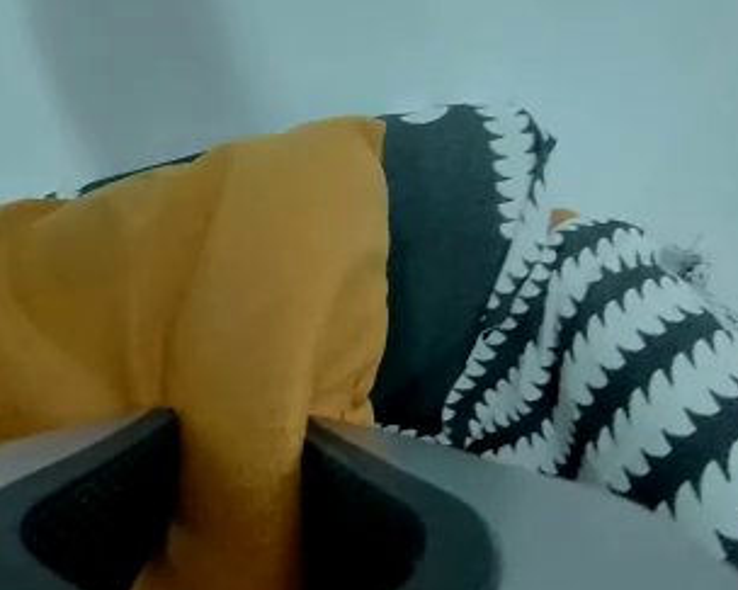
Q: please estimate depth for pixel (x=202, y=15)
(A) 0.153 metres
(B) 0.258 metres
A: (B)
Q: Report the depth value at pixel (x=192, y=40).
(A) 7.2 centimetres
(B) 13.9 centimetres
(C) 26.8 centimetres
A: (C)
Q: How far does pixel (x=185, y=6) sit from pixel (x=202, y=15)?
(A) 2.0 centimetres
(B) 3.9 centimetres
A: (A)
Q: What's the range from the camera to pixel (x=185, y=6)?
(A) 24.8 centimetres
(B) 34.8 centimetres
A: (A)
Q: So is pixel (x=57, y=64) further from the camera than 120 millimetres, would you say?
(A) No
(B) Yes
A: (B)
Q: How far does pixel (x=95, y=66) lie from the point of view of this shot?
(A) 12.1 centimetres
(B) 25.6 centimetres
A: (B)
